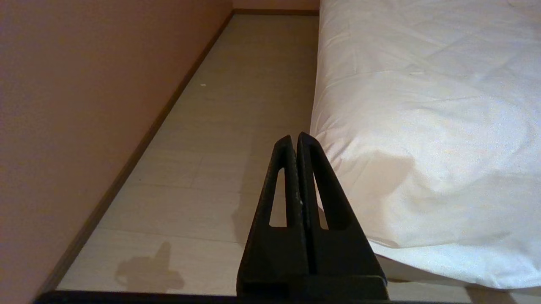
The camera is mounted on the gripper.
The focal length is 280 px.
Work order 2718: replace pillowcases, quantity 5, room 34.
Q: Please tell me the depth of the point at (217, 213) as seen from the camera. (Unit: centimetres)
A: 94.4 centimetres.
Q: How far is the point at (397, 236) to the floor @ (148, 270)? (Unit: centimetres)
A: Just about 70.9 centimetres.
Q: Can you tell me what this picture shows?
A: A black gripper points down a strip of pale floor between a plain brownish wall and what looks like a bed covered in white fabric.
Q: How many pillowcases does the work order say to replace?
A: 5 pillowcases
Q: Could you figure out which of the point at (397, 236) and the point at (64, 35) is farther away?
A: The point at (64, 35) is deeper.
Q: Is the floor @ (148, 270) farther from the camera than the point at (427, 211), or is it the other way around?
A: The floor @ (148, 270).
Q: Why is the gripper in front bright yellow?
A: It isn't yellow; the gripper is black.
